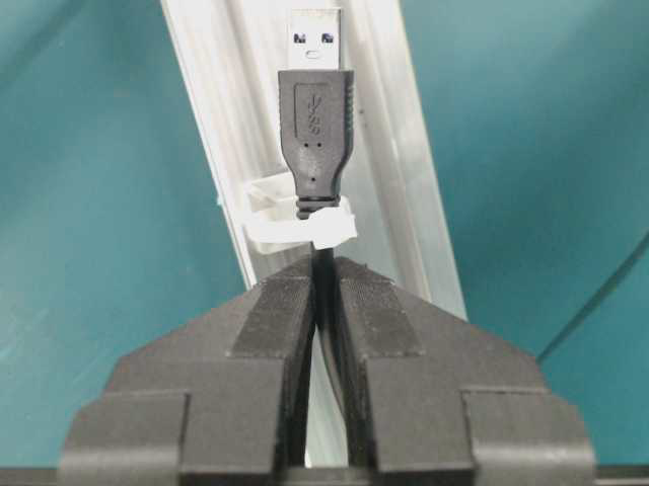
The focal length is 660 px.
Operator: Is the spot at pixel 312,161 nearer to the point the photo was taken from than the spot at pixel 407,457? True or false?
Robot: False.
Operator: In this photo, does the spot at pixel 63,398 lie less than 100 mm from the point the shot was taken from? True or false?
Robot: False.
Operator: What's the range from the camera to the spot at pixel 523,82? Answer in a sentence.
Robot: Relative to the camera, the spot at pixel 523,82 sits at a depth of 224 mm.
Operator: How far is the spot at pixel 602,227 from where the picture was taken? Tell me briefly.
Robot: The depth at the spot at pixel 602,227 is 240 mm.
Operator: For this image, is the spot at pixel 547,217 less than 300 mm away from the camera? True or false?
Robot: True.
